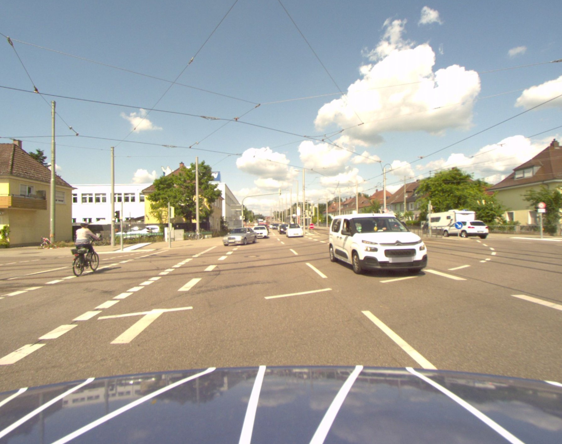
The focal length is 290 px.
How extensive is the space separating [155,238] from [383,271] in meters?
23.0

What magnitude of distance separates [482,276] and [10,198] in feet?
104

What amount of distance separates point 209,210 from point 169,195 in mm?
4718

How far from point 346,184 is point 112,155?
2353 cm

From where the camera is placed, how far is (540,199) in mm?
33144

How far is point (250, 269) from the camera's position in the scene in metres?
10.3

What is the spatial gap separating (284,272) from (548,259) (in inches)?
452

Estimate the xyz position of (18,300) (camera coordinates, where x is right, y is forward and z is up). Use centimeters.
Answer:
(-631, 641, -187)

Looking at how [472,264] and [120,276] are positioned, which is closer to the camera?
[120,276]

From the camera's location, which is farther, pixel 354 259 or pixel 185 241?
pixel 185 241

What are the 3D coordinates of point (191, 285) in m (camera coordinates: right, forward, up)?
(-2.50, 7.69, -1.75)

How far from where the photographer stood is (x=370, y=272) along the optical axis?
939 cm

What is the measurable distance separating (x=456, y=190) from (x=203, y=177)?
37496 millimetres

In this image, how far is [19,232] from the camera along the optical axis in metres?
24.3

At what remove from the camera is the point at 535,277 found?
872 centimetres

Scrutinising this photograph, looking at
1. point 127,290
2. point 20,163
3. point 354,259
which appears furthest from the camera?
point 20,163

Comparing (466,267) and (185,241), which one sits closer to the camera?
(466,267)

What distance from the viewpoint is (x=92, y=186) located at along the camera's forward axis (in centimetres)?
5699

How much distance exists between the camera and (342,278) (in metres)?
8.33

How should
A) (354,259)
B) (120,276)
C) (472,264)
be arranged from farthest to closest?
(472,264) → (120,276) → (354,259)

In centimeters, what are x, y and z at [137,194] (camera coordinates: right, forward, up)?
(-3024, 5783, 571)

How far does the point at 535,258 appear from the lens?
42.7 feet

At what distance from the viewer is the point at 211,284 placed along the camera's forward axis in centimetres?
781
